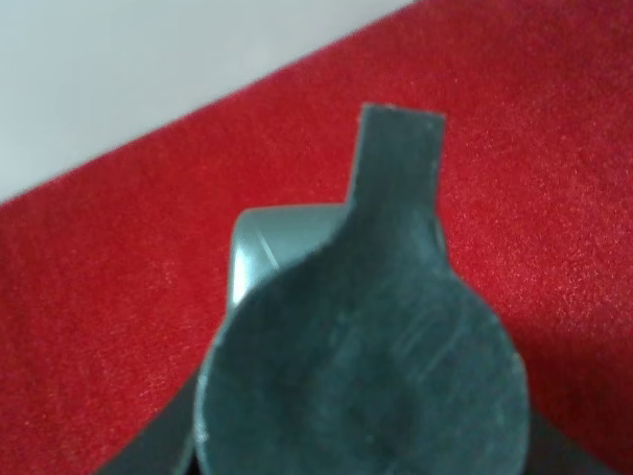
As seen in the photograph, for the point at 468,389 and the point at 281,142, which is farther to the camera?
the point at 281,142

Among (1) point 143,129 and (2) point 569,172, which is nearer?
(2) point 569,172

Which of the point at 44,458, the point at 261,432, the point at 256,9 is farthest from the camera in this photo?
the point at 256,9

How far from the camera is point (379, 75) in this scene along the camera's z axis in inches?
12.17

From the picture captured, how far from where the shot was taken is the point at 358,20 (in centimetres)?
32.1

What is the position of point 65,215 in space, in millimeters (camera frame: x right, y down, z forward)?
(-123, -11, 312)

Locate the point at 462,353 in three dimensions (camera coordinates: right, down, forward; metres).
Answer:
(0.017, 0.013, 0.073)

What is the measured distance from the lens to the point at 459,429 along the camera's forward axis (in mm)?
71

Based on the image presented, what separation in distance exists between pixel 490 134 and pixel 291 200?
3.67 inches

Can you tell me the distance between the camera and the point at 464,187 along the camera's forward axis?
27.6cm

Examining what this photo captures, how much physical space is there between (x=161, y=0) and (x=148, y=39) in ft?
0.064

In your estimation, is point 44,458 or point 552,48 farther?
point 552,48

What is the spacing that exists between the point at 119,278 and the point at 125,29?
0.360 feet

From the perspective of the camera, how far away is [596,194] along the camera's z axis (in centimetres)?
26.2

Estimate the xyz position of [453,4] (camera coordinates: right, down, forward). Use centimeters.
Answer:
(6.8, -11.6, 31.8)

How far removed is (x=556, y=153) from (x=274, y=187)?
0.124 metres

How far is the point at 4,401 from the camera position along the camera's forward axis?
0.278 meters

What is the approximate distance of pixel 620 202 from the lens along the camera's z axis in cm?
25.9

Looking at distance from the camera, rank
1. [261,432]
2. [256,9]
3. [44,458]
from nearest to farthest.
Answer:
[261,432] < [44,458] < [256,9]

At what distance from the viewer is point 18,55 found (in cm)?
26.2

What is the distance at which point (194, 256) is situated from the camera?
0.945ft

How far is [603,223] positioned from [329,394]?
21.9cm

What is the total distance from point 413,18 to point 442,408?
0.282 meters
